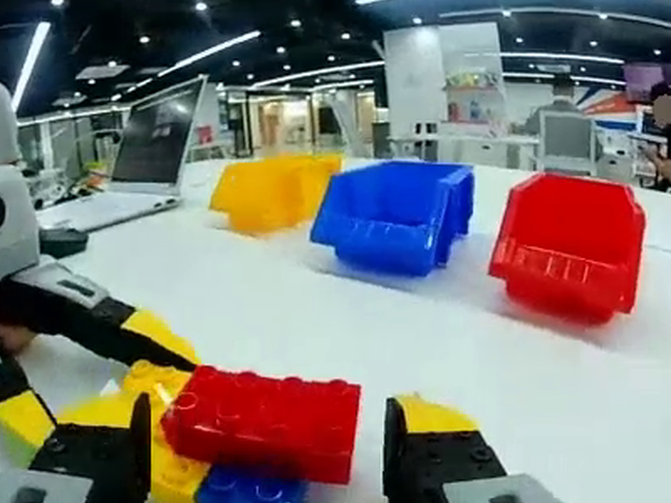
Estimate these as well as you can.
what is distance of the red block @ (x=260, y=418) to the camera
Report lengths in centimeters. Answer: 9.9 centimeters
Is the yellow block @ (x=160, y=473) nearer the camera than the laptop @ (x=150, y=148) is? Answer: yes
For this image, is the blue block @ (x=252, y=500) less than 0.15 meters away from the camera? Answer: yes
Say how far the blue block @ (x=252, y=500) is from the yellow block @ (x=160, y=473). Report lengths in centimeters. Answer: 3.5 centimeters
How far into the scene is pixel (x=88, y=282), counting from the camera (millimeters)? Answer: 169 millimeters
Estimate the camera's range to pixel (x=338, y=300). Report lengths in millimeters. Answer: 262 millimeters
